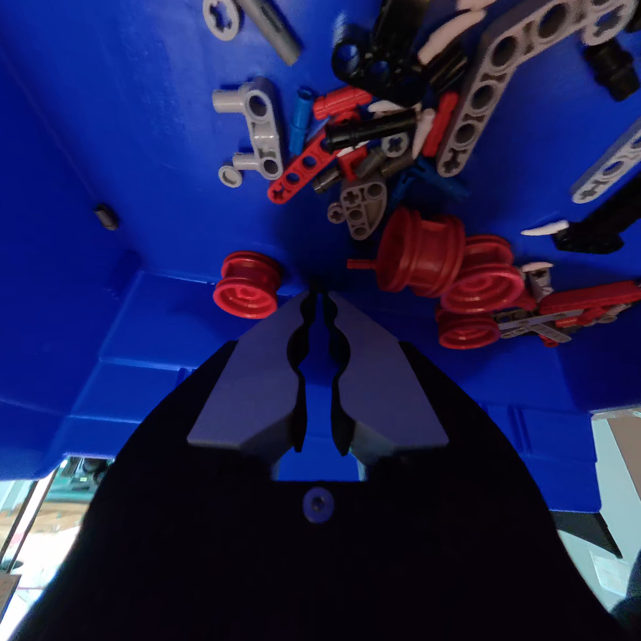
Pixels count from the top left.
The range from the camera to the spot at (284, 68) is 2.7 in.
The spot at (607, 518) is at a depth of 60.4 in.
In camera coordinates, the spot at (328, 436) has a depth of 5.4 in.
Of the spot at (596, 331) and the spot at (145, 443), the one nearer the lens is the spot at (145, 443).
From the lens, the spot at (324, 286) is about 5.9 in away.
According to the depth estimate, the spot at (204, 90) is 2.9 in from the camera.
